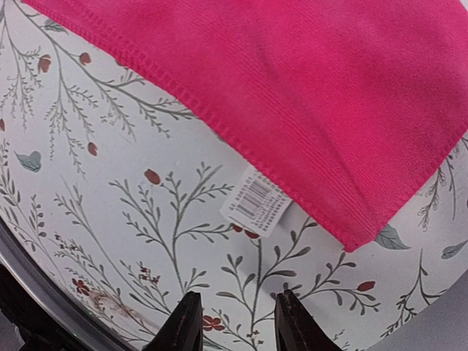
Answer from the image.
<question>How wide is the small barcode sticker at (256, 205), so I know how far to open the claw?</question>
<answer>2.4 centimeters.</answer>
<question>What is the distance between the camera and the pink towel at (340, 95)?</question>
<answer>9.3 centimeters.</answer>
